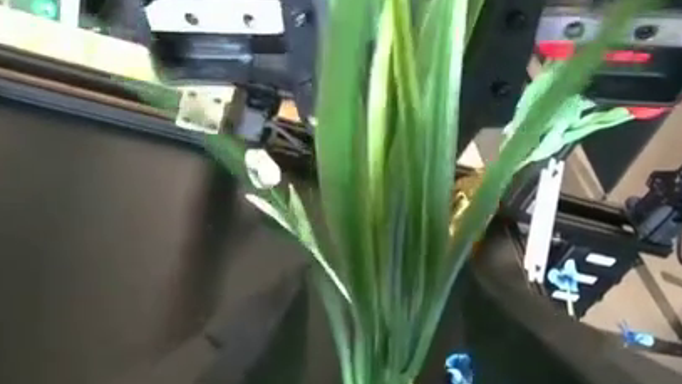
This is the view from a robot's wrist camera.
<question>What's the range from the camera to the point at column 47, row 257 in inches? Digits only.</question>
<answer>18.0</answer>
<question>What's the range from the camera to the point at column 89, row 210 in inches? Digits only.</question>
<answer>20.1</answer>
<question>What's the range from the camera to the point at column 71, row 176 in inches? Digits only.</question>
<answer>20.9</answer>
